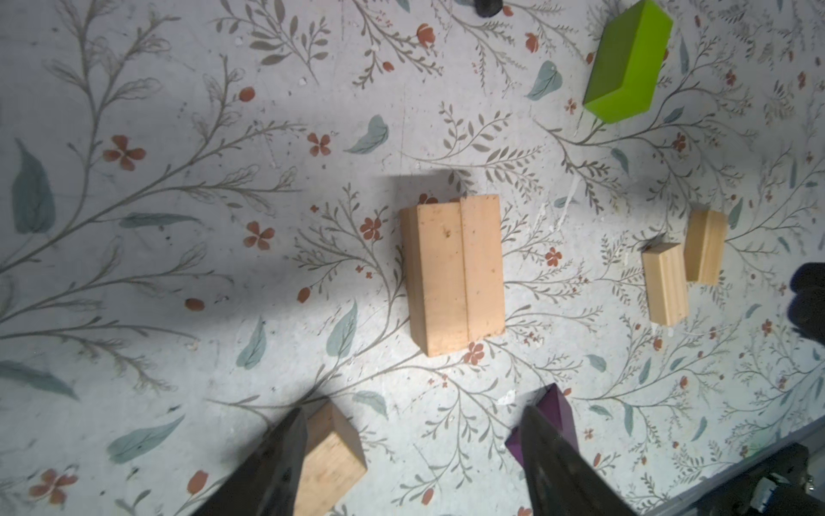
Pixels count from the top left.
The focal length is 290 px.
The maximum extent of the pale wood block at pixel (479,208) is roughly 7.4 cm.
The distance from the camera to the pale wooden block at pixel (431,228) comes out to 14.9 cm.
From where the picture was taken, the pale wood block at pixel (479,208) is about 15.8 cm away.
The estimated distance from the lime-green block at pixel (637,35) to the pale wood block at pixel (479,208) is 16.1 cm.
